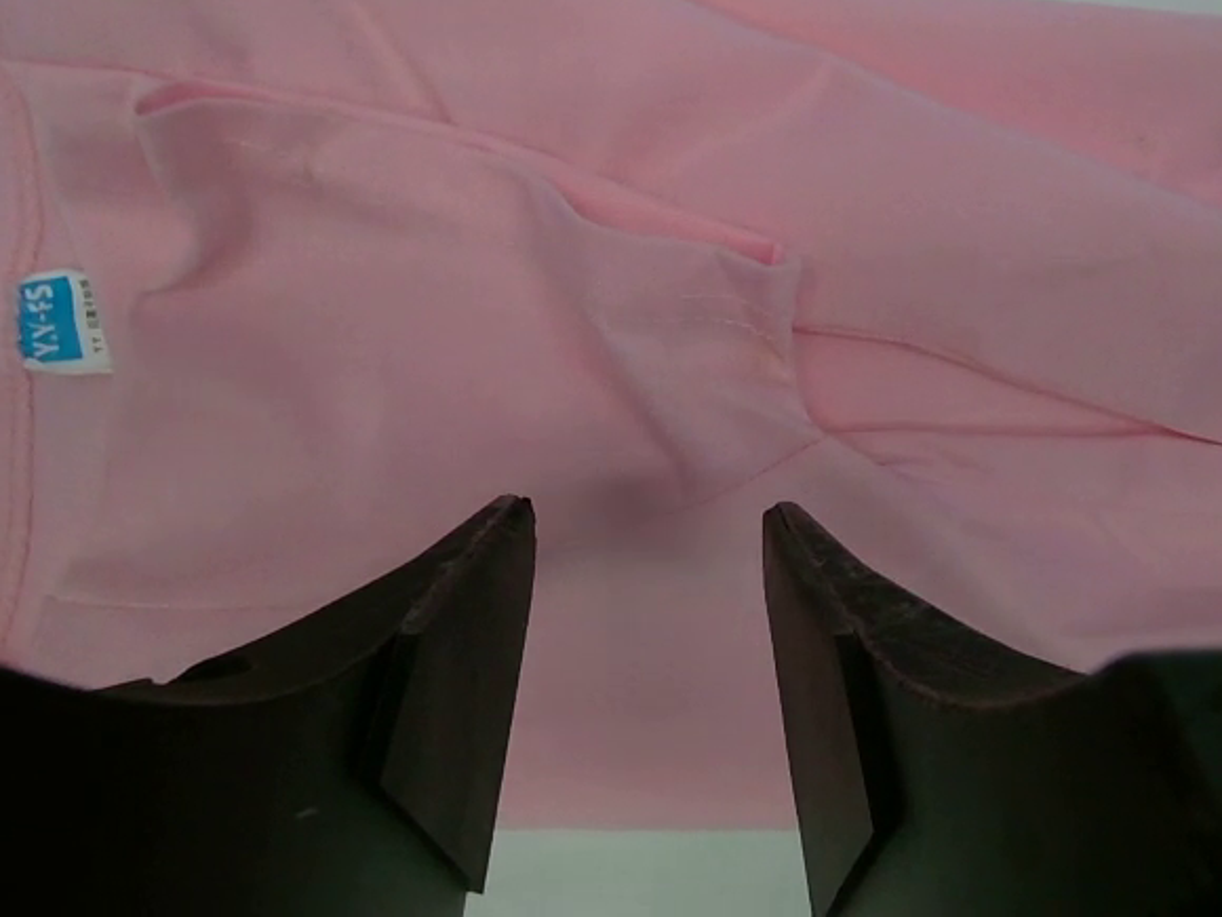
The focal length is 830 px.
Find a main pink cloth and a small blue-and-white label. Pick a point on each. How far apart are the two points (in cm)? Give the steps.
Main pink cloth: pixel (451, 209), depth ≈ 19.3 cm
Small blue-and-white label: pixel (64, 338), depth ≈ 19.4 cm
Gap in the image plane ≈ 9.8 cm
Depth gap = 19.4 - 19.3 = 0.1 cm
Total distance = √(gap in the image plane² + depth gap²) = √(9.8² + 0.1²) = 9.8 cm
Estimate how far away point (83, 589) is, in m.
0.200
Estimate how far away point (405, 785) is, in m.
0.083
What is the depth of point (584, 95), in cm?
19.1
